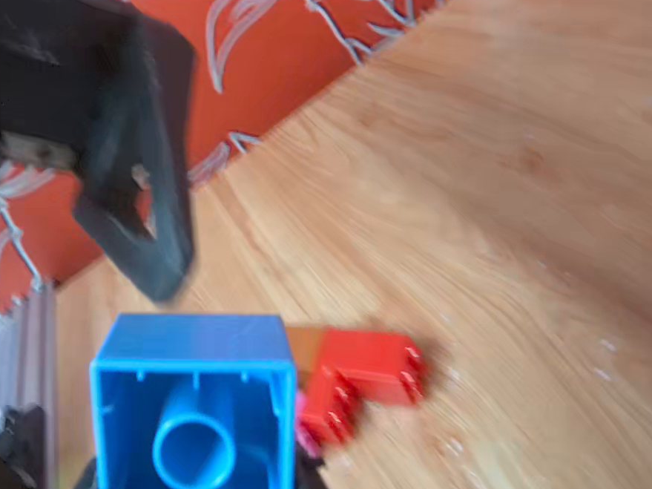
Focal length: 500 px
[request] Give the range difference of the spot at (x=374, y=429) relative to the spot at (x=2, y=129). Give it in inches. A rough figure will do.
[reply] About 8 in further away.
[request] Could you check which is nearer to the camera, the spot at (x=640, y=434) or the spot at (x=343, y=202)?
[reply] The spot at (x=640, y=434), I think.
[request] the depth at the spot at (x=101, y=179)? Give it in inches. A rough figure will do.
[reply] 6 in from the camera.
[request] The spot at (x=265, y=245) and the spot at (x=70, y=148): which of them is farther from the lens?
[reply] My answer is the spot at (x=265, y=245).
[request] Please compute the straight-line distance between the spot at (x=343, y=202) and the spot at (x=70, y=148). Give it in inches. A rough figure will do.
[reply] The distance is about 14 in.
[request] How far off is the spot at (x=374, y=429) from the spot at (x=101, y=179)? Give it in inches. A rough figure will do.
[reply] Just about 10 in.
